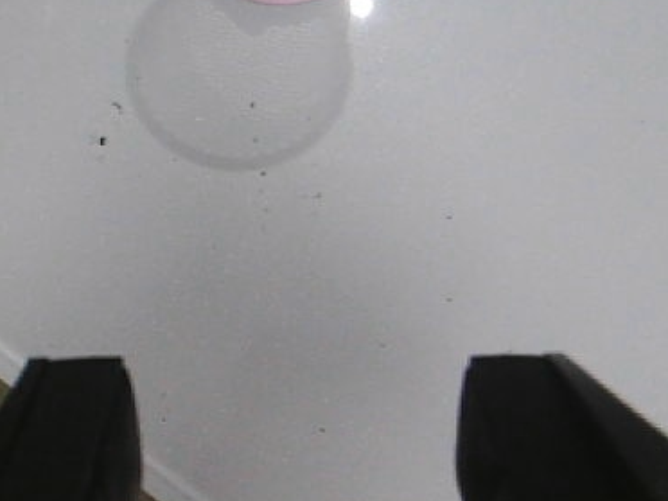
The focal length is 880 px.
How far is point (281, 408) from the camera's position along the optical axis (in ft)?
1.059

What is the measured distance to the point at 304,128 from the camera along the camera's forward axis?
1.168ft

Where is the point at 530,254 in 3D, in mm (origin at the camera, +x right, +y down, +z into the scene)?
(76, 1, 350)

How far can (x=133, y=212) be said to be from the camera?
0.338 meters

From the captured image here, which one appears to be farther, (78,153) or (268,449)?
(78,153)

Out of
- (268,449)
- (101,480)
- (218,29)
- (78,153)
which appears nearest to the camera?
(101,480)

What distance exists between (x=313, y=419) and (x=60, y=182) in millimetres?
133

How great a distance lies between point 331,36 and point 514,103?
0.081m

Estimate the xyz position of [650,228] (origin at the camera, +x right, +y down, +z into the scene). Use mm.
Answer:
(124, -9, 358)

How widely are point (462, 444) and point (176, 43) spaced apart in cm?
28.1

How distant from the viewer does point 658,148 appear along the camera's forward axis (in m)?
0.369

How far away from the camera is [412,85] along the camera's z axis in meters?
0.366

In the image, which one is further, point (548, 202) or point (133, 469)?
point (548, 202)

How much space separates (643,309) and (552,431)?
0.265m

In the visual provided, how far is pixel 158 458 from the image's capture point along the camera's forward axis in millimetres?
314

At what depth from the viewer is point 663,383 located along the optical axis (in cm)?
34.0

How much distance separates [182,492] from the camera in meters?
0.311

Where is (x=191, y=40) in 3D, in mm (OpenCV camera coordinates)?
(-60, -88, 362)

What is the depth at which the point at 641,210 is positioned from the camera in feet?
1.181

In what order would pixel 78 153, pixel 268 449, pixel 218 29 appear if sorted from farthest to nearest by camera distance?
pixel 218 29 > pixel 78 153 > pixel 268 449

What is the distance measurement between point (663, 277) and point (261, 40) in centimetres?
18.5

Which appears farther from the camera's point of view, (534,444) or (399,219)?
(399,219)

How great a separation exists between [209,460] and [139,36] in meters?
0.173
